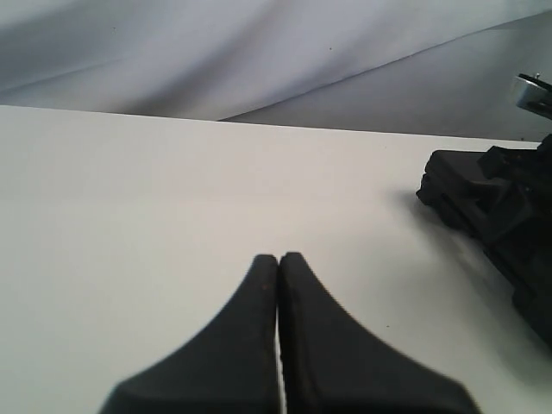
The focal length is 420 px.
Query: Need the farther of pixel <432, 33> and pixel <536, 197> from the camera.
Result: pixel <432, 33>
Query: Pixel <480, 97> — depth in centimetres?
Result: 97.4 cm
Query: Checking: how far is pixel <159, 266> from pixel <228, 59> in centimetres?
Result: 61.7 cm
